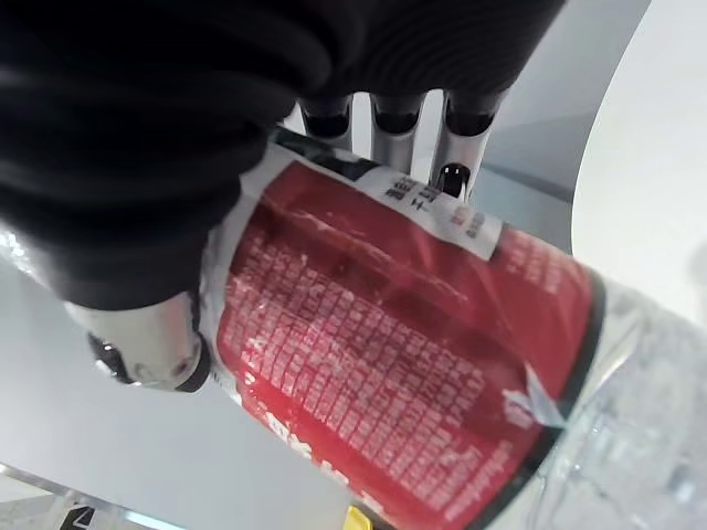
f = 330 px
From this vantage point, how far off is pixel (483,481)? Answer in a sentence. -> The depth of pixel (483,481) is 65 millimeters.
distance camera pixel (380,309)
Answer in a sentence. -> The camera sees pixel (380,309) at a depth of 68 millimeters.
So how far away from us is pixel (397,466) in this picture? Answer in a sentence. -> Seen from the camera, pixel (397,466) lies at a depth of 69 millimeters.
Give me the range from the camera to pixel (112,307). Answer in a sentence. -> Looking through the camera, pixel (112,307) is about 61 millimeters away.
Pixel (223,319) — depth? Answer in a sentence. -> From the viewpoint of this photo, pixel (223,319) is 78 millimeters away.
